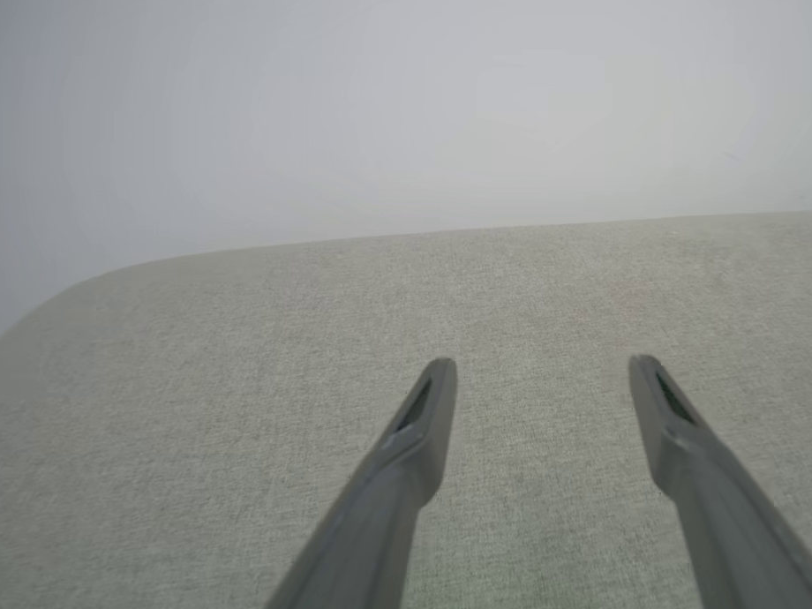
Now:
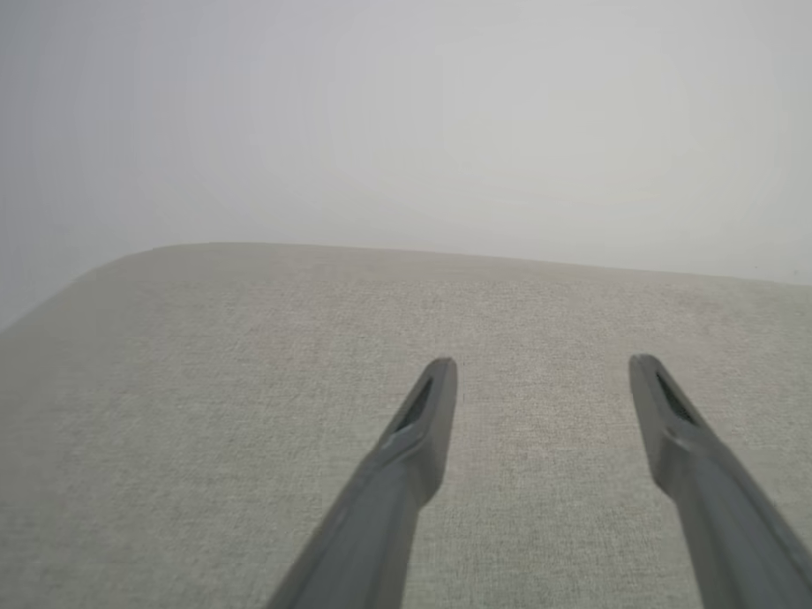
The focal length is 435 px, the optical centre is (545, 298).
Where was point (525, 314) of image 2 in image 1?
[506, 294]
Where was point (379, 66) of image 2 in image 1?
[300, 27]
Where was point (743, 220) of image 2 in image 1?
[741, 147]
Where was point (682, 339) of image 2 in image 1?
[693, 296]
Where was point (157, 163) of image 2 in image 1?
[80, 182]
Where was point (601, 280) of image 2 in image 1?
[591, 239]
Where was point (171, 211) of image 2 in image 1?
[109, 233]
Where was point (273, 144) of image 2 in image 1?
[200, 139]
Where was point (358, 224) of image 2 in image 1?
[315, 215]
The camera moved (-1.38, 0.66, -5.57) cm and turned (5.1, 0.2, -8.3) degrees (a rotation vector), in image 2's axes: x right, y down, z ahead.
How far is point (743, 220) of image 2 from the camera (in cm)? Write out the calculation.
Same point in image 1: (741, 147)
Lens distortion: small
With the camera's turn undone = (741, 147) rotated by (-5.1, -0.2, 8.3) degrees = (751, 218)
Shift in x = 751 - 743 = 8 px, too small to triangulate
Depth ≈ 68.8 cm
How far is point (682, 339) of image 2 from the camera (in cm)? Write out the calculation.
Same point in image 1: (693, 296)
Lens distortion: small
With the camera's turn undone = (693, 296) rotated by (-5.1, -0.2, 8.3) degrees = (688, 356)
Shift in y = 356 - 339 = 17 px
Pixels from centre = 356 - 298 = 58 px
Depth = (focal length * move down - pixels from centre * move ahead) / shift = (435 * 0.66 - 58 * (-5.57)) / 17 = (287.1 - (-323.06)) / 17 = 610.16 / 17 = 35.9 cm
